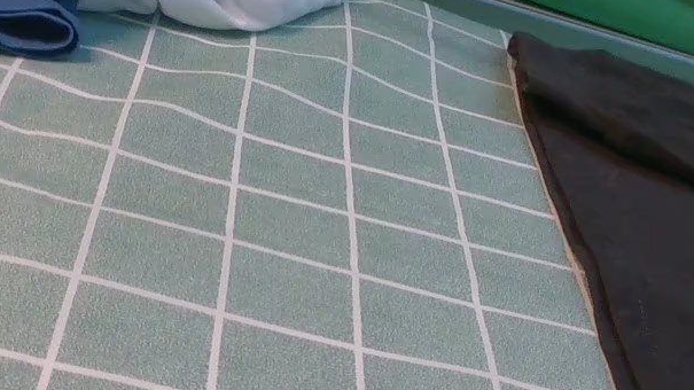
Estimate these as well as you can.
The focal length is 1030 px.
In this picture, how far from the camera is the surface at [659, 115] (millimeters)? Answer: The surface at [659, 115] sits about 594 millimeters away.
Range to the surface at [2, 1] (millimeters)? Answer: 444 millimeters.
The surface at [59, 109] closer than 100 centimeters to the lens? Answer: yes
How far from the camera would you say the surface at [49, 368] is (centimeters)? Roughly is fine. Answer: It's about 30 centimeters away.
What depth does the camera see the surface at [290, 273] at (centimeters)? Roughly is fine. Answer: The camera is 38 centimeters from the surface at [290, 273].
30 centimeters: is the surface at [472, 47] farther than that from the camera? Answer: yes
